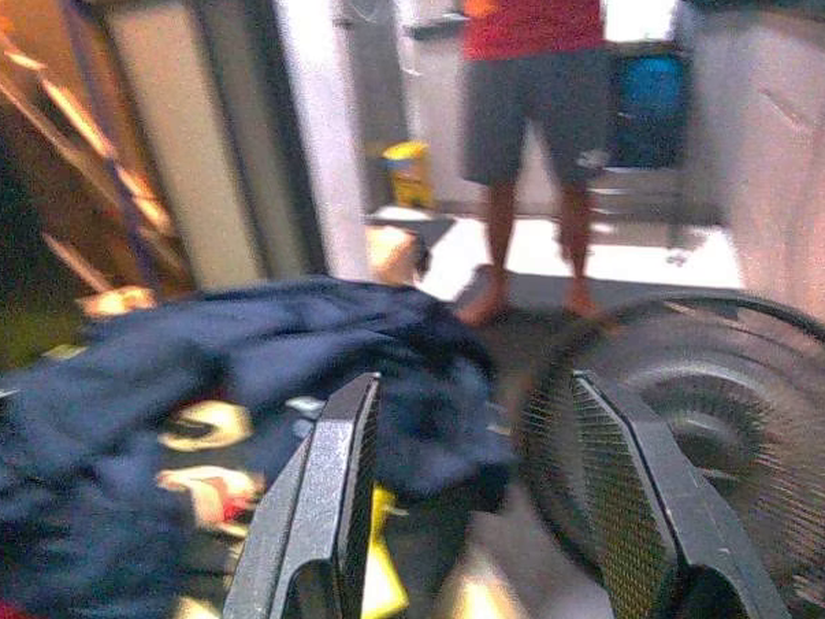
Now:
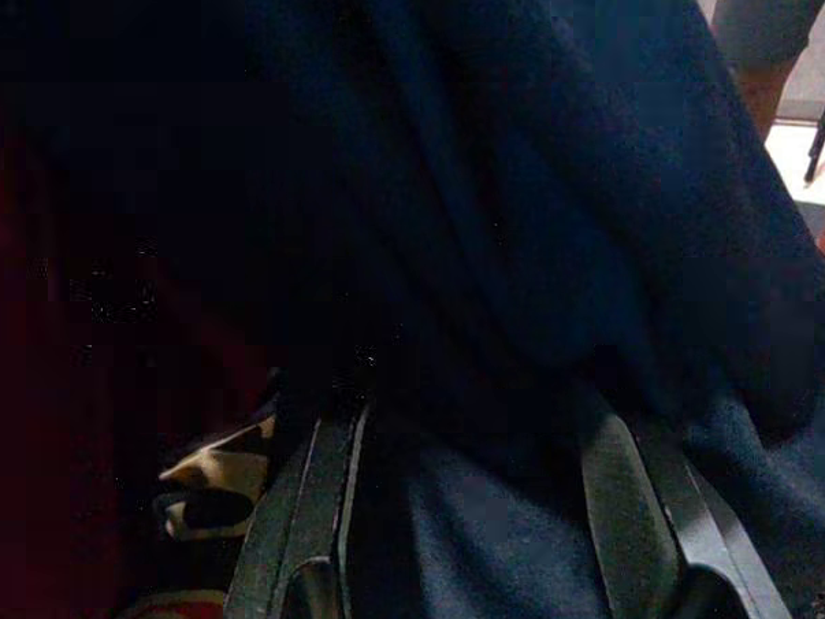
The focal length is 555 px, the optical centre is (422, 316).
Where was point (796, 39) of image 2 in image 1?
[516, 164]
